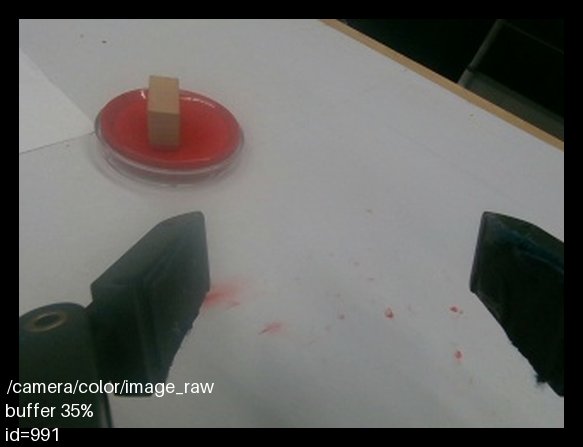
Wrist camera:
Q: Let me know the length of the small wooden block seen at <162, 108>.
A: 3.8 centimeters.
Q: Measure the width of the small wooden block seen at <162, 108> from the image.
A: 1.4 centimeters.
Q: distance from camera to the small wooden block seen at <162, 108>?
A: 17.9 centimeters.
